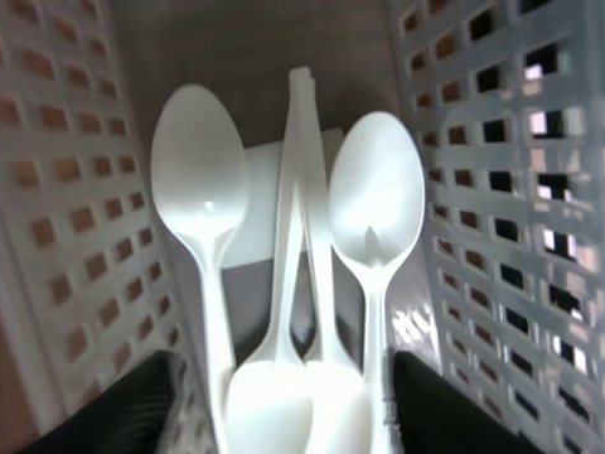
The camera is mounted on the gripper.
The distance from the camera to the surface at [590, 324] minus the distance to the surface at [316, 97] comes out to -6.0cm.
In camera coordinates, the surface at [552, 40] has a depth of 8.8cm.
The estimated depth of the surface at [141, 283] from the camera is 13.6cm.
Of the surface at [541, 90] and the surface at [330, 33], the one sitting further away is the surface at [330, 33].
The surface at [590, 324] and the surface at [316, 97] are 11.1cm apart.
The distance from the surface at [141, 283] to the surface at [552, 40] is 13.1cm.
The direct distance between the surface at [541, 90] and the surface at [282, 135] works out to 8.8cm.
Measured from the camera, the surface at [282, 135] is 15.7cm away.
